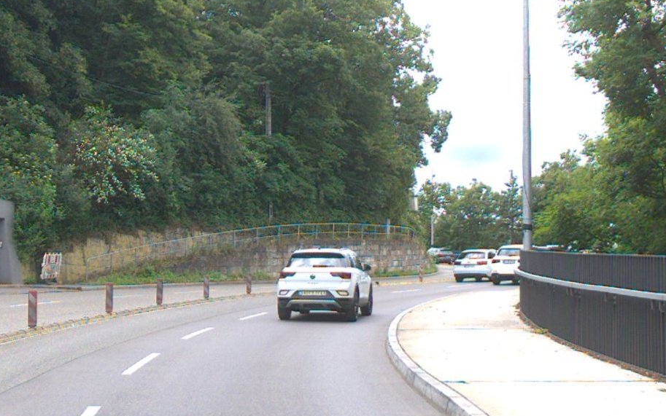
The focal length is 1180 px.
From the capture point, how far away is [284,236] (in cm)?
6012

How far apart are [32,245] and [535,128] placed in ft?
67.4

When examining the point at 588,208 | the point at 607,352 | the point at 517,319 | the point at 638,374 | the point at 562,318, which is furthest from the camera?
the point at 588,208

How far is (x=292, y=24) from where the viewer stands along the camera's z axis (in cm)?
5976

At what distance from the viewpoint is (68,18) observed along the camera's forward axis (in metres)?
52.9

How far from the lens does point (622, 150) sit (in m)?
23.9

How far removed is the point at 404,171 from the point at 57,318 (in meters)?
50.3

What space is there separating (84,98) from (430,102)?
30817mm

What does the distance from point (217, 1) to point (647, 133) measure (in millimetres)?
38443

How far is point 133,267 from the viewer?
4575cm

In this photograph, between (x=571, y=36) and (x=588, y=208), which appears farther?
(x=588, y=208)

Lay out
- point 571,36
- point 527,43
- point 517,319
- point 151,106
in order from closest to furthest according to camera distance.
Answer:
point 571,36
point 517,319
point 527,43
point 151,106

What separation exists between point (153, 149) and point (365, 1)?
868 inches

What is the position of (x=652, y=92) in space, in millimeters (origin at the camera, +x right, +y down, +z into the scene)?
(6663, -2312, 25365)

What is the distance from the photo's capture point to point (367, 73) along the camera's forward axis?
211 ft

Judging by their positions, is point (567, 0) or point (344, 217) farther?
point (344, 217)

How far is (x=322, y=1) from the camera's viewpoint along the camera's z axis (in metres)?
60.0

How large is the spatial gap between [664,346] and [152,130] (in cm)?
3933

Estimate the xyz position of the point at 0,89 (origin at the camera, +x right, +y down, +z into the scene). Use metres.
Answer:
(-12.55, -4.26, 43.82)

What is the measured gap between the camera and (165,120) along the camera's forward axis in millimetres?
50889

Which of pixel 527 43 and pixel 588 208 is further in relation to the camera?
pixel 588 208

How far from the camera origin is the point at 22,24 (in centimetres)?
4578

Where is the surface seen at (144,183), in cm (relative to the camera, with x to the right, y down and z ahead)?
(-781, -95, 4852)
